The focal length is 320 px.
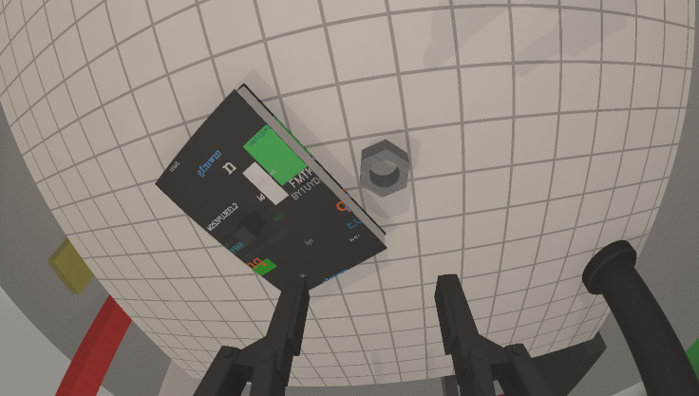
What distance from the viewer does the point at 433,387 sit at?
1.984m

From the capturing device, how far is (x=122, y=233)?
333mm

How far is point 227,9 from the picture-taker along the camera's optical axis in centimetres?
19.9

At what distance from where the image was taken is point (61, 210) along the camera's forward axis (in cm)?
32.2

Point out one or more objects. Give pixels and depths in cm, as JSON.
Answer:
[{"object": "book", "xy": [272, 192], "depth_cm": 26.3}, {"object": "nut", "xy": [387, 180], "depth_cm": 26.5}]

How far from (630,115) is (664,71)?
7.0 centimetres

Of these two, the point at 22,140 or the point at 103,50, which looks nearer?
the point at 103,50

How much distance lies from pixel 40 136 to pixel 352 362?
56.4cm

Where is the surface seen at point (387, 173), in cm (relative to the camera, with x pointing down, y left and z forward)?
(-2.2, -3.3, 27.3)

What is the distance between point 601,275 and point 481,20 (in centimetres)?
35.2

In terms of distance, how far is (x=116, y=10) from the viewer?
0.191 m

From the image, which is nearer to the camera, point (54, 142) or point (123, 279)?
point (54, 142)

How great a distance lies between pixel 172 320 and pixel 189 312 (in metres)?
0.058

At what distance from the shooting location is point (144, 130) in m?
0.257

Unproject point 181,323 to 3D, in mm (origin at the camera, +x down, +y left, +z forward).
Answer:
(202, 274, 435)

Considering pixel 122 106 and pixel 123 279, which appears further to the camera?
pixel 123 279

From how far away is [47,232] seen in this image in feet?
4.370

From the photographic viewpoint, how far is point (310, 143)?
0.261 m
